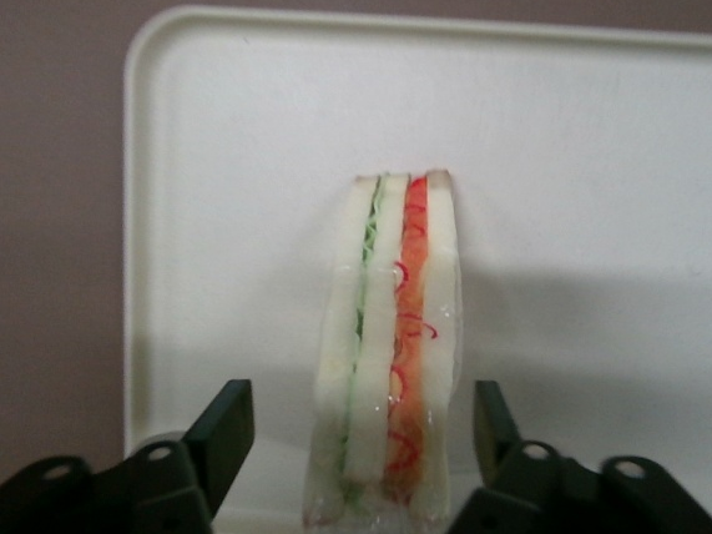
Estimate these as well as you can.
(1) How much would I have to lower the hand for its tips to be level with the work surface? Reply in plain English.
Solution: The drop is 0.084 metres.
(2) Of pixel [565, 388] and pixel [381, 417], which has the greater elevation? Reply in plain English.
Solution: It's pixel [381, 417].
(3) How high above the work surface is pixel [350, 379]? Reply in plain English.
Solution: It's 0.086 metres up.
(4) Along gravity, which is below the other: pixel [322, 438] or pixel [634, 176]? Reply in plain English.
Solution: It's pixel [634, 176].
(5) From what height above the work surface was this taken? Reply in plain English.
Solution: It's 0.240 metres up.
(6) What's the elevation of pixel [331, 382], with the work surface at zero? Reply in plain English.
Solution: It's 0.087 metres up.
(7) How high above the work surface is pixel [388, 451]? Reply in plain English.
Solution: It's 0.096 metres up.
